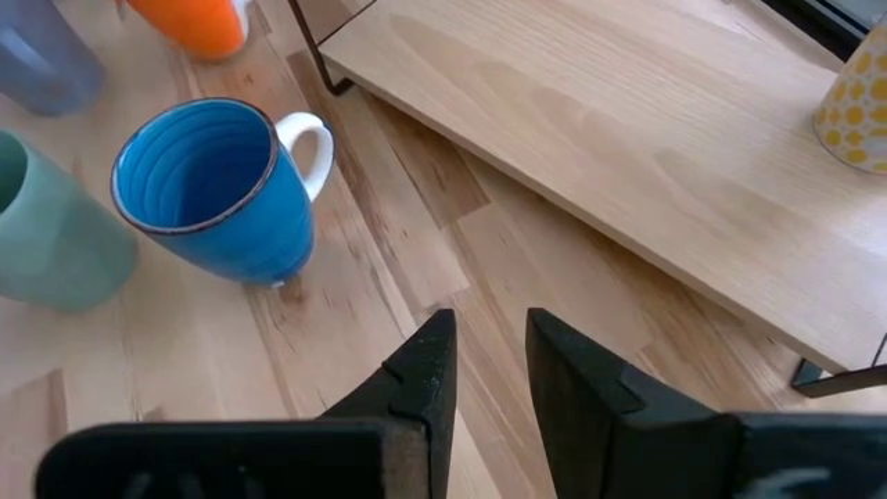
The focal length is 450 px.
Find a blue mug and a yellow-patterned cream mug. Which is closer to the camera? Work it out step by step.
Blue mug: pixel (211, 191), depth ≈ 28.8 cm
Yellow-patterned cream mug: pixel (851, 115), depth ≈ 25.6 cm
Comparison: 25.6 < 28.8
Closer: yellow-patterned cream mug
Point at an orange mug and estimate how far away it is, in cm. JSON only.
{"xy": [204, 25], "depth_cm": 37.8}
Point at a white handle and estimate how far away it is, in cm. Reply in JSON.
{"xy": [300, 124], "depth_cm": 26.9}
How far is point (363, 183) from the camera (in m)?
0.345
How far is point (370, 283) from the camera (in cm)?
30.8
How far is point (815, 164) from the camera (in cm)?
27.5
